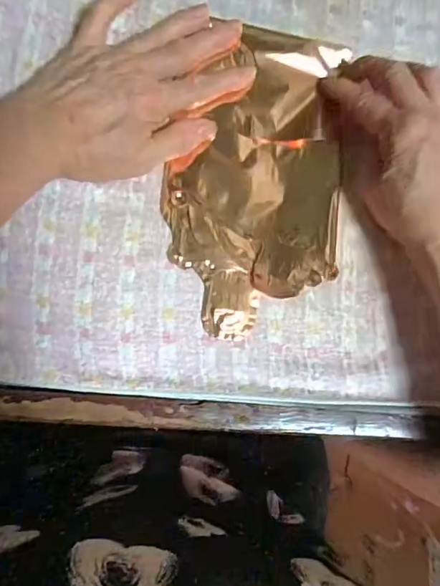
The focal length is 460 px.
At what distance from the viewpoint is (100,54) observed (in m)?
0.323

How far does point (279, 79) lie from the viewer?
14.67 inches

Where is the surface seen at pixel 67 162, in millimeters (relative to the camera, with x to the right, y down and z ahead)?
(-99, -84, 301)

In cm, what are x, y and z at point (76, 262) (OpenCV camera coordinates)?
(-10.4, -2.2, 33.6)

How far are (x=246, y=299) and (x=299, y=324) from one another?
0.046 metres

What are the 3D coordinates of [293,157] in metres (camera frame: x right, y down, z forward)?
(0.058, -0.108, 0.368)

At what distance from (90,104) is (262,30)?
0.162 m

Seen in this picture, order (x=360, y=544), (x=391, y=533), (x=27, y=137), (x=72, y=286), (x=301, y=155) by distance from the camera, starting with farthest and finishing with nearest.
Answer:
(x=360, y=544) > (x=391, y=533) > (x=301, y=155) > (x=72, y=286) > (x=27, y=137)

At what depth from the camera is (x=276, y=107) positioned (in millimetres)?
370

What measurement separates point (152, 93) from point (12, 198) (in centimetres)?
12.3

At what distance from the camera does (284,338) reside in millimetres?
357

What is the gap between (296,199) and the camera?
36.4cm

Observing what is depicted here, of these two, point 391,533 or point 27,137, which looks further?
point 391,533

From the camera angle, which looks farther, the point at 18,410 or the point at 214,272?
the point at 214,272

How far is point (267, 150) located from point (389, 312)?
16.2 centimetres

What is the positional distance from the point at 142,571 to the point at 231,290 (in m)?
0.193

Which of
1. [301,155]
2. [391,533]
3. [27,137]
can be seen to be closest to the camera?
[27,137]

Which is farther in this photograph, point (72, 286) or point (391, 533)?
point (391, 533)

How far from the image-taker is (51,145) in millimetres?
296

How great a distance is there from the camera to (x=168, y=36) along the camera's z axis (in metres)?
0.349

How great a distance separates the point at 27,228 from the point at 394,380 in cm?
30.0

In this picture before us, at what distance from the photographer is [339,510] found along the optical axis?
0.896 meters

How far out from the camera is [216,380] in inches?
13.53
